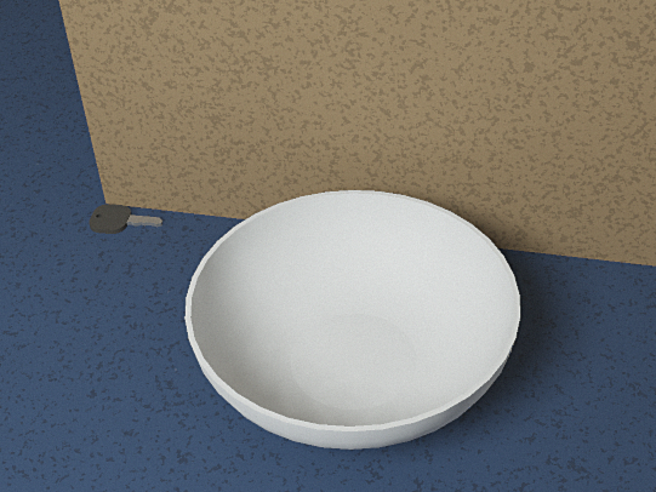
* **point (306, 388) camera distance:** 59.4 cm
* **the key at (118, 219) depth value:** 70.9 cm
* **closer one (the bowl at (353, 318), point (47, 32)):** the bowl at (353, 318)
